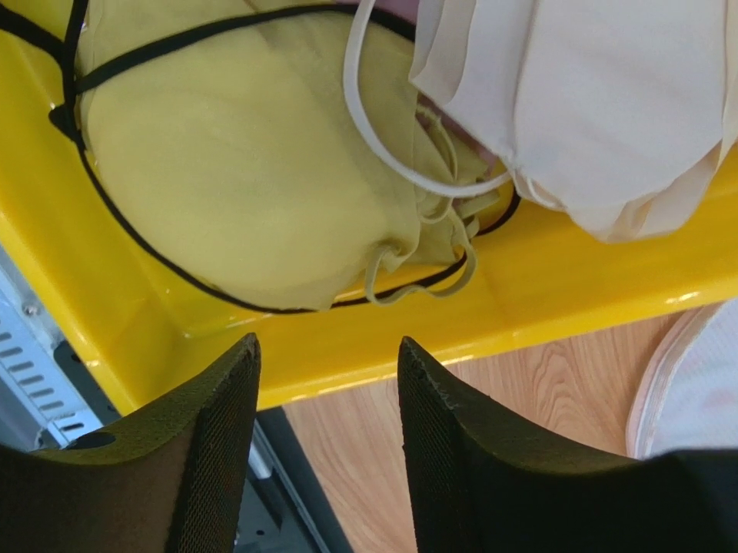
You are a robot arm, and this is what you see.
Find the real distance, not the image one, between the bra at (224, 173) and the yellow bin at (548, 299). Straight line: 14.6 centimeters.
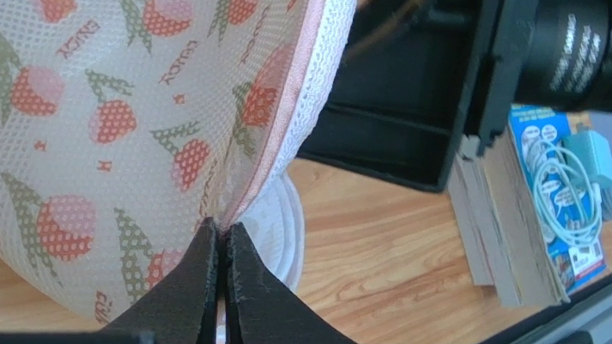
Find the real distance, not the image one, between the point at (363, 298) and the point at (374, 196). Straight line: 7.8 centimeters.
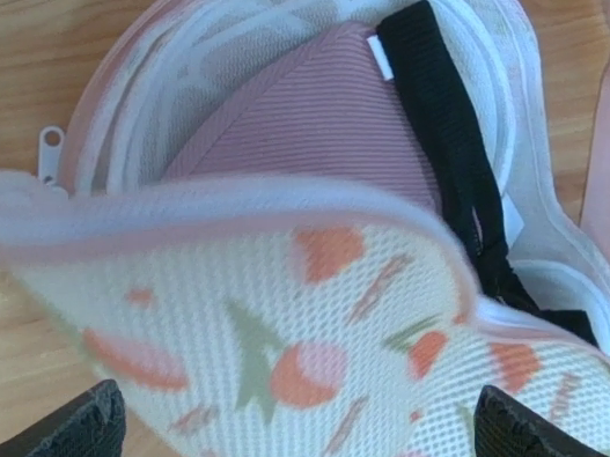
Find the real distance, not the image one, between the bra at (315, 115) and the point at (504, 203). Straight line: 9.5 centimeters.
